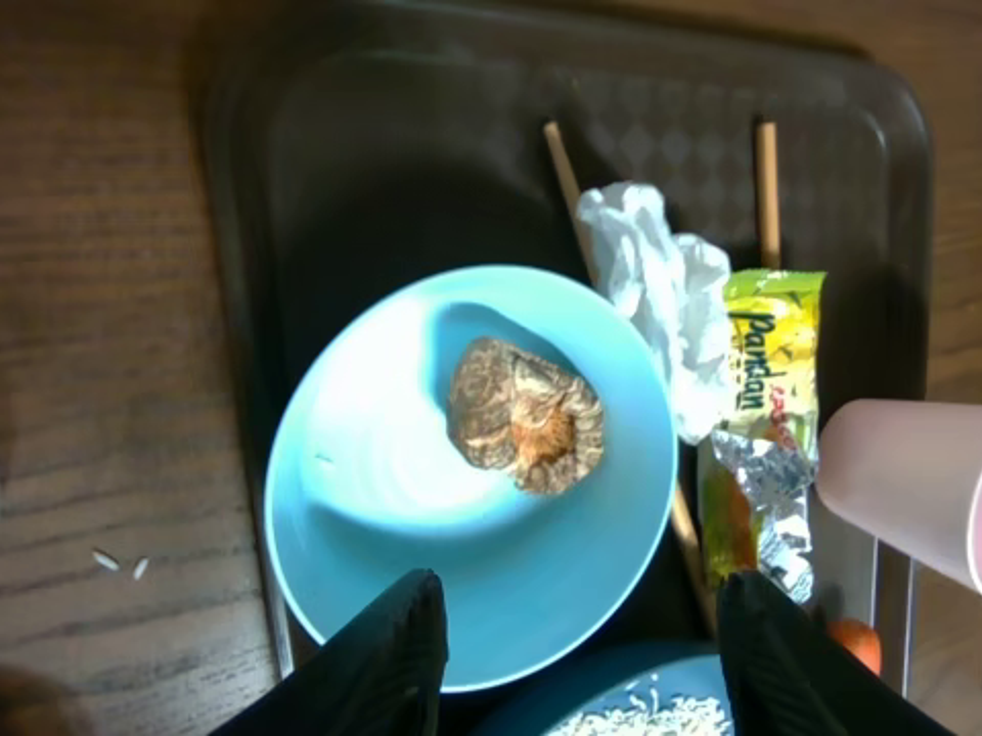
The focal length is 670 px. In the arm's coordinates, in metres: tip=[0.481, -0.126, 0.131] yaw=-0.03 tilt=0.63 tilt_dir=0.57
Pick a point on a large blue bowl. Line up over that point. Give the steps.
Large blue bowl: at (383, 510)
Spot straight below the gripper: (366, 432)
Offset right in the image ≈ 0.005 m
Offset up in the image ≈ -0.026 m
Image right, in the arm's axes = (cos(yaw), sin(yaw)) = (cos(-0.03), sin(-0.03)) = (1.000, -0.030)
Image up, in the arm's axes = (-sin(yaw), cos(yaw)) = (0.030, 1.000)
Move = offset right · image right + offset up · image up = 0.005 · (1.000, -0.030) + (-0.026) · (0.030, 1.000) = (0.004, -0.026) m
Target = tip + move = (0.481, -0.126) + (0.004, -0.026) = (0.485, -0.152) m
Length of the move = √(0.004² + (-0.026)²) = 0.026 m
Lined up already (within 0.02 m)? 0.026 ≥ 0.02, so no
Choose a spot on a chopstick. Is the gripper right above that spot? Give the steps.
Chopstick: at (561, 166)
Spot straight below the gripper: (366, 432)
Offset right in the image ≈ 0.066 m
Offset up in the image ≈ 0.087 m
Image right, in the arm's axes = (cos(yaw), sin(yaw)) = (cos(-0.03), sin(-0.03)) = (1.000, -0.030)
Image up, in the arm's axes = (-sin(yaw), cos(yaw)) = (0.030, 1.000)
Move = offset right · image right + offset up · image up = 0.066 · (1.000, -0.030) + 0.087 · (0.030, 1.000) = (0.069, 0.085) m
Target = tip + move = (0.481, -0.126) + (0.069, 0.085) = (0.550, -0.041) m
Length of the move = √(0.069² + 0.085²) = 0.109 m
Lined up (within 0.02 m)? 0.109 ≥ 0.02, so no
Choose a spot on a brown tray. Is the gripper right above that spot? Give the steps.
Brown tray: at (383, 185)
Spot straight below the gripper: (366, 432)
Offset right in the image ≈ 0.008 m
Offset up in the image ≈ 0.076 m
Image right, in the arm's axes = (cos(yaw), sin(yaw)) = (cos(-0.03), sin(-0.03)) = (1.000, -0.030)
Image up, in the arm's axes = (-sin(yaw), cos(yaw)) = (0.030, 1.000)
Move = offset right · image right + offset up · image up = 0.008 · (1.000, -0.030) + 0.076 · (0.030, 1.000) = (0.010, 0.076) m
Target = tip + move = (0.481, -0.126) + (0.010, 0.076) = (0.491, -0.050) m
Length of the move = √(0.010² + 0.076²) = 0.077 m
Lined up (within 0.02 m)? 0.077 ≥ 0.02, so no
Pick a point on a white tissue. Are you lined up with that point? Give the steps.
White tissue: at (665, 268)
Spot straight below the gripper: (366, 432)
Offset right in the image ≈ 0.075 m
Offset up in the image ≈ 0.051 m
Image right, in the arm's axes = (cos(yaw), sin(yaw)) = (cos(-0.03), sin(-0.03)) = (1.000, -0.030)
Image up, in the arm's axes = (-sin(yaw), cos(yaw)) = (0.030, 1.000)
Move = offset right · image right + offset up · image up = 0.075 · (1.000, -0.030) + 0.051 · (0.030, 1.000) = (0.077, 0.049) m
Target = tip + move = (0.481, -0.126) + (0.077, 0.049) = (0.558, -0.077) m
Length of the move = √(0.077² + 0.049²) = 0.091 m
Lined up (within 0.02 m)? 0.091 ≥ 0.02, so no
